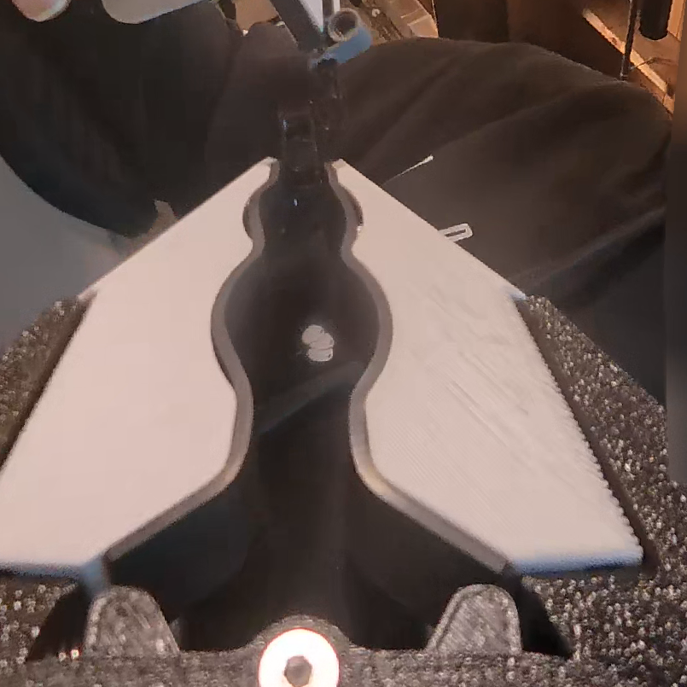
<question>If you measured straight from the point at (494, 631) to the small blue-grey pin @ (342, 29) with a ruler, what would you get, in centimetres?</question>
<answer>approx. 12.0 cm</answer>
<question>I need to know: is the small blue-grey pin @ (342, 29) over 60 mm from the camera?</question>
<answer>yes</answer>
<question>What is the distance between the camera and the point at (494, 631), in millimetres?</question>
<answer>approx. 63 mm</answer>
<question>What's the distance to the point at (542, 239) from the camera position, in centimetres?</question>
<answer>approx. 30.8 cm</answer>
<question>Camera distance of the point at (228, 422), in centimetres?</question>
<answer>approx. 7.9 cm</answer>
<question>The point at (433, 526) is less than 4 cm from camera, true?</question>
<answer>no</answer>
